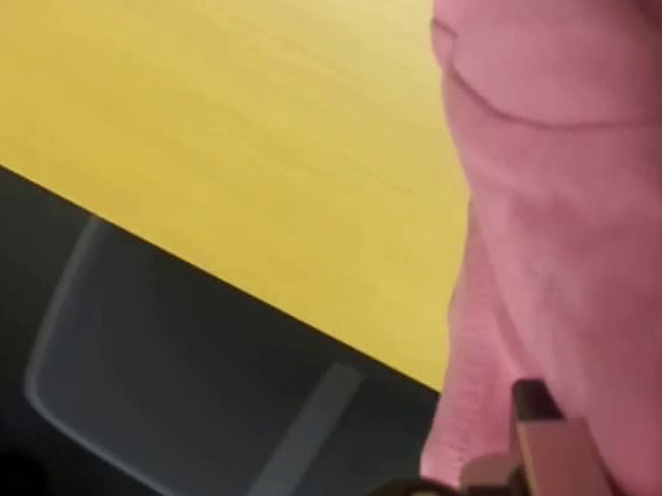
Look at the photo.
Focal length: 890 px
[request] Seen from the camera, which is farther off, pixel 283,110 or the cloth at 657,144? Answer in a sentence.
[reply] Of pixel 283,110 and the cloth at 657,144, the one farther from the camera is pixel 283,110.
